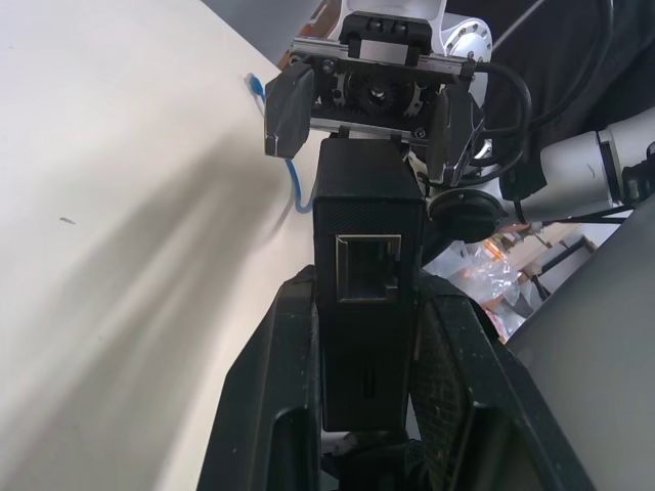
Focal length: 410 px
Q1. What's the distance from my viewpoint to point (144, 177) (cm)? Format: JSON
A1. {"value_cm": 26.0}

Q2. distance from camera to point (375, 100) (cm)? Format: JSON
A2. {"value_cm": 16.3}

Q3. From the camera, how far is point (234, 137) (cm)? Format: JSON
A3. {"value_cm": 37.4}

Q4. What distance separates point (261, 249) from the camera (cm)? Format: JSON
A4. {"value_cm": 29.8}

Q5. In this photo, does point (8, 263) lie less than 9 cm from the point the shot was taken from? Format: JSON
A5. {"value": false}

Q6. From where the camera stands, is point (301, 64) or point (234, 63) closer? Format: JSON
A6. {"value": "point (301, 64)"}

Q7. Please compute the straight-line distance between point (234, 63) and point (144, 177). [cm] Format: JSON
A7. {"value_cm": 29.9}

